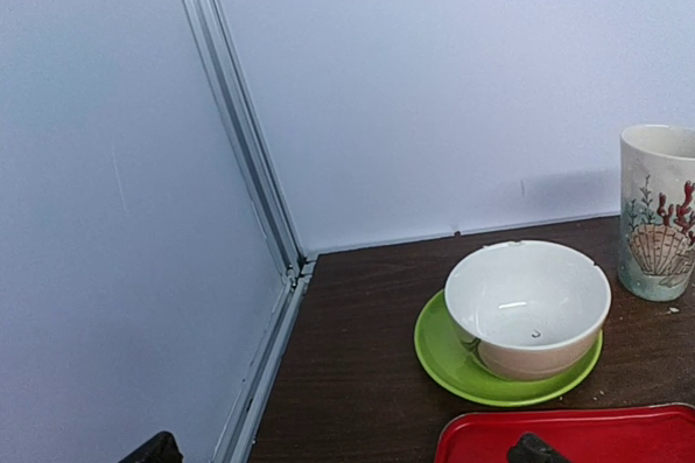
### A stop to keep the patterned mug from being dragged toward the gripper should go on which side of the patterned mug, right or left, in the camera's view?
left

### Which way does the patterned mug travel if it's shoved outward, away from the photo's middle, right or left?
right

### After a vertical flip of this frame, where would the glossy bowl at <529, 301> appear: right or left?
right

